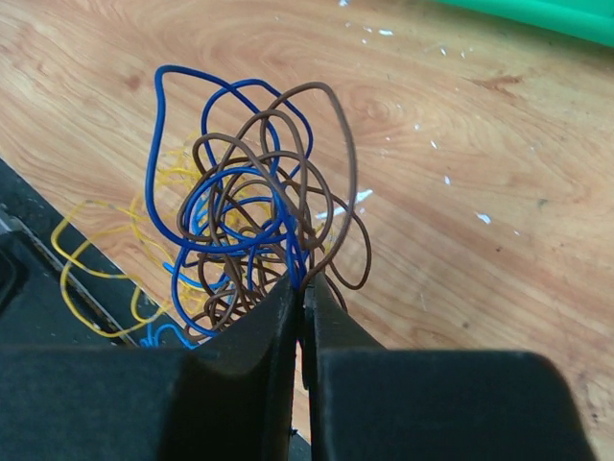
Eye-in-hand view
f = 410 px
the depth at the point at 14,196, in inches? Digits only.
15
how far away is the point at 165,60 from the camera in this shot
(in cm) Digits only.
31
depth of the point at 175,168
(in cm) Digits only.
28
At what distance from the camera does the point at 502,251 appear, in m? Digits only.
0.19
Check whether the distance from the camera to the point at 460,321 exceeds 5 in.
Yes
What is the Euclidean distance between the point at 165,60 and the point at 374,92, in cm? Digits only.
17
